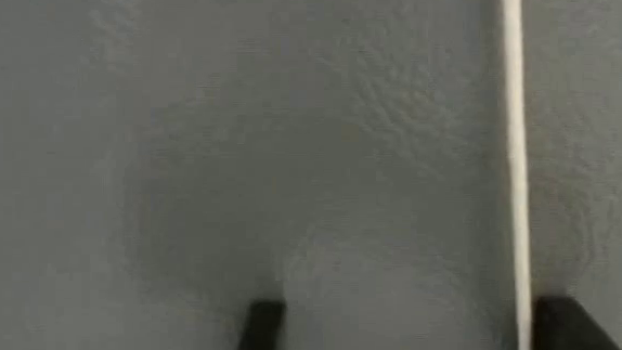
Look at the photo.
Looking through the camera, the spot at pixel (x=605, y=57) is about 6.0 inches away.
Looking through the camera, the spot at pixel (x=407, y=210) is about 6.3 inches away.
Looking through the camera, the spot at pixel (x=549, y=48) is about 6.0 inches away.
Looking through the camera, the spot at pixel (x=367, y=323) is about 6.5 inches away.
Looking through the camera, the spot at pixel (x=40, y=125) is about 5.9 inches away.
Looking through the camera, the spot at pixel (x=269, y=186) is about 6.1 inches away.
